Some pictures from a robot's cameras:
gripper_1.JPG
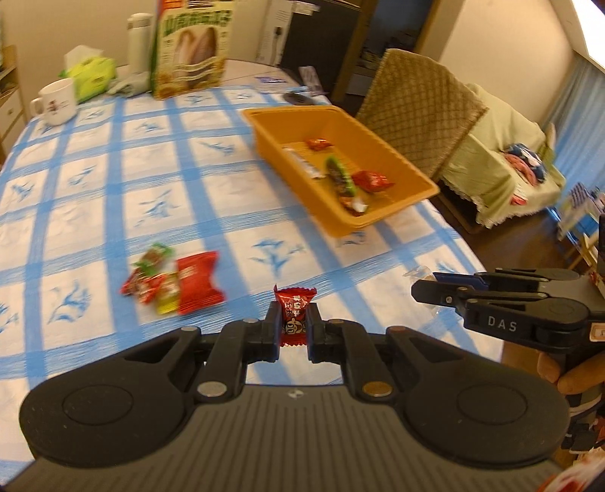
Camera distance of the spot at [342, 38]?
approximately 0.956 m

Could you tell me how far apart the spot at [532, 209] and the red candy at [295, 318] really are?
approximately 3.253 m

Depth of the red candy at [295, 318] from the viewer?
approximately 0.144 m

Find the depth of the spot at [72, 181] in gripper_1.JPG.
approximately 0.326 m

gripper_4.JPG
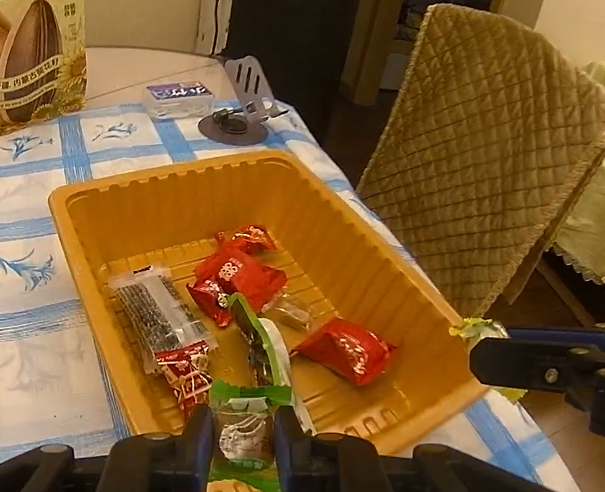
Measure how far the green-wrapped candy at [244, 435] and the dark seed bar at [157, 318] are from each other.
approximately 0.192 m

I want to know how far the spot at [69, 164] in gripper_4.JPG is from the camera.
approximately 0.465 m

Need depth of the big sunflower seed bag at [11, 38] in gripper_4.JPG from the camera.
approximately 0.429 m

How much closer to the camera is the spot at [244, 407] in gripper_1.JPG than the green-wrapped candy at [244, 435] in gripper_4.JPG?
0.075 m

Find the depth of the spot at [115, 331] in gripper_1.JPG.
approximately 0.224 m

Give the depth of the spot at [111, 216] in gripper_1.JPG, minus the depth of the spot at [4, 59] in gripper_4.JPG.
-0.130 m

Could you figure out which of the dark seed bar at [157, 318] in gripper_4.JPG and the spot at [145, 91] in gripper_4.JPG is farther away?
the spot at [145, 91] in gripper_4.JPG

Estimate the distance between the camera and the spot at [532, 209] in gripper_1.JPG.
approximately 2.184 m

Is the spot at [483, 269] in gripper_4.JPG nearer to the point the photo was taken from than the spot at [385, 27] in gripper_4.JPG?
yes

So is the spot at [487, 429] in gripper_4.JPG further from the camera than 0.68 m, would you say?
no

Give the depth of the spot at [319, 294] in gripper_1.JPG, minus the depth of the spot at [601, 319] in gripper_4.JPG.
-1.343 m

